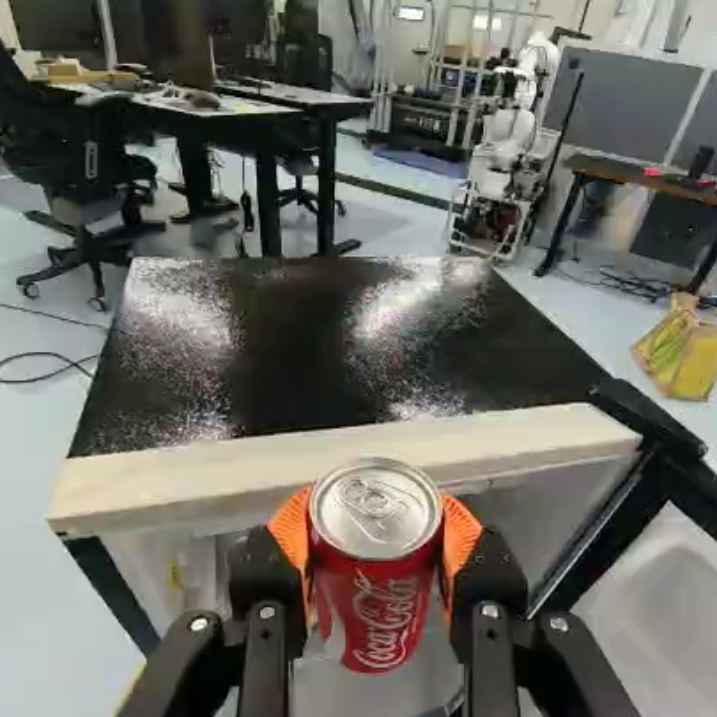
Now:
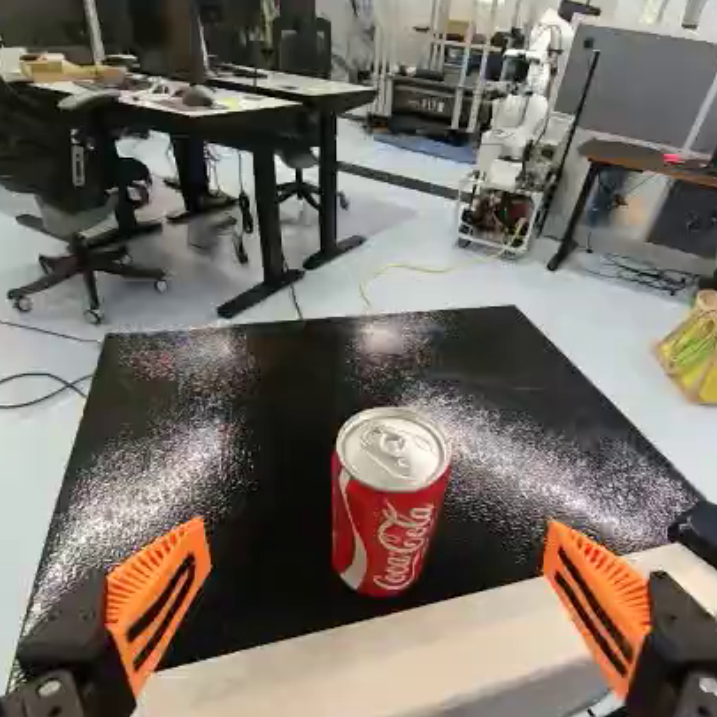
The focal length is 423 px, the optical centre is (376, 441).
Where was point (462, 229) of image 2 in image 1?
[454, 236]
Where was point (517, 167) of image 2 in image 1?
[506, 178]
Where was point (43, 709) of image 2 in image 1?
on the gripper
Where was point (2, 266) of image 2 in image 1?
[11, 256]
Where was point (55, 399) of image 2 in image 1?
[61, 376]
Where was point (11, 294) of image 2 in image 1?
[20, 281]
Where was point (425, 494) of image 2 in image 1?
moved
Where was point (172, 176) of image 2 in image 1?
[177, 180]
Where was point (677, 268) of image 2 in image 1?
[657, 277]
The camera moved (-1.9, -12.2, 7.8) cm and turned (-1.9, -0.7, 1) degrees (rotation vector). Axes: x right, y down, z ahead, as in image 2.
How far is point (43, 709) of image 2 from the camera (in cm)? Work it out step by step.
Match in image 1: it moves with the camera, so can't triangulate
Estimated depth ~ 9.8 cm
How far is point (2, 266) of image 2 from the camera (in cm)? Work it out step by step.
Match in image 1: (11, 256)
Lens distortion: too large to triangulate
Estimated depth ~ 208.4 cm
